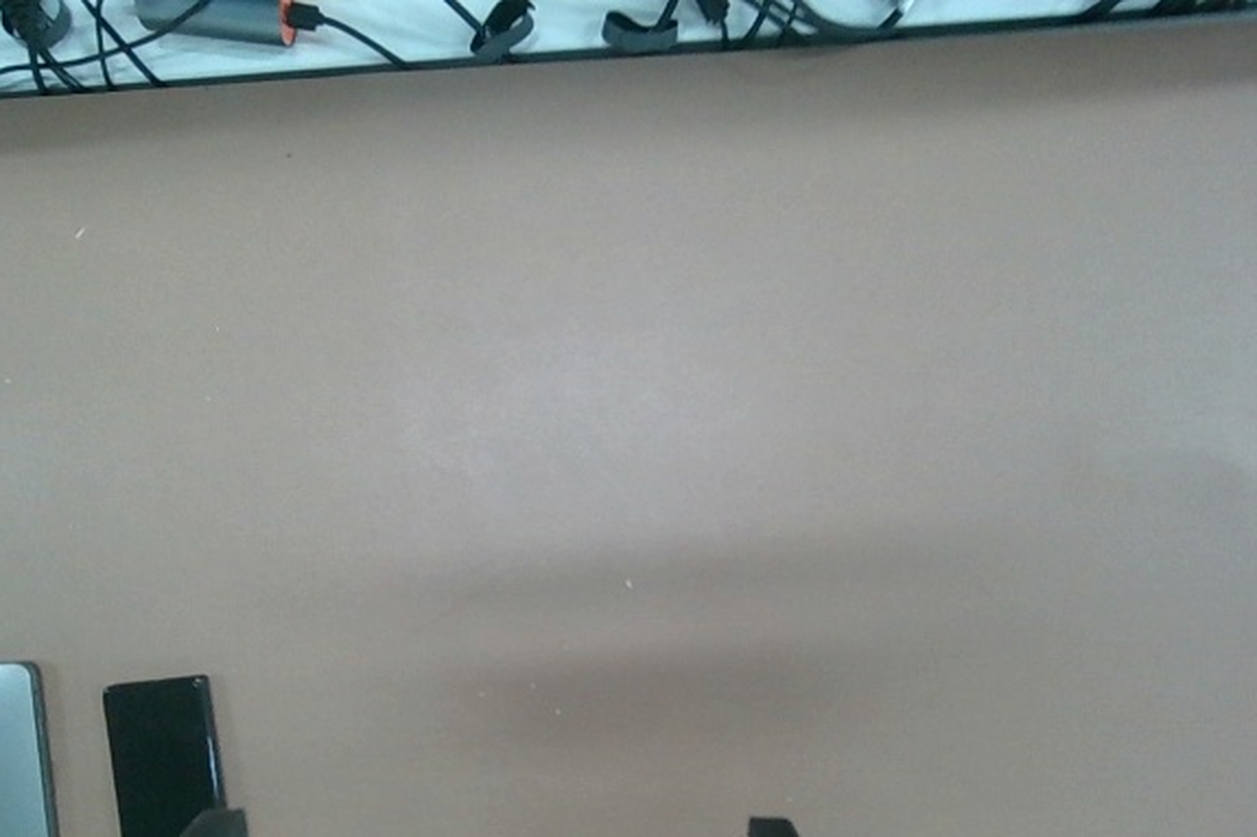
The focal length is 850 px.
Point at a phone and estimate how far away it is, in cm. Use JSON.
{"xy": [160, 726], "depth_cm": 57.6}
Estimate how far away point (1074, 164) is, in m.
0.53
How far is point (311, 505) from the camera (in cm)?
56.7
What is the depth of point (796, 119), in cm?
53.9
